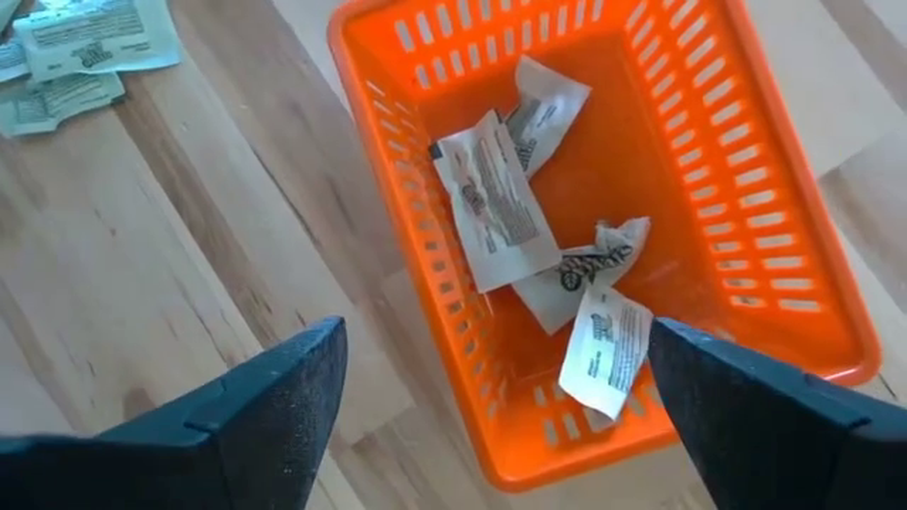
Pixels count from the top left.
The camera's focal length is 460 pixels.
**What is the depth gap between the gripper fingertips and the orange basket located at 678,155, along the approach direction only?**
81 mm ahead.

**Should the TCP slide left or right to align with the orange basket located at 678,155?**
For the orange basket located at 678,155, it's right.

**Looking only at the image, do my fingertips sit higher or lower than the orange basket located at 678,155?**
The fingertips are lower in the image.

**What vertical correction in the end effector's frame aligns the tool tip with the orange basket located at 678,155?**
You'd move 31 mm up.

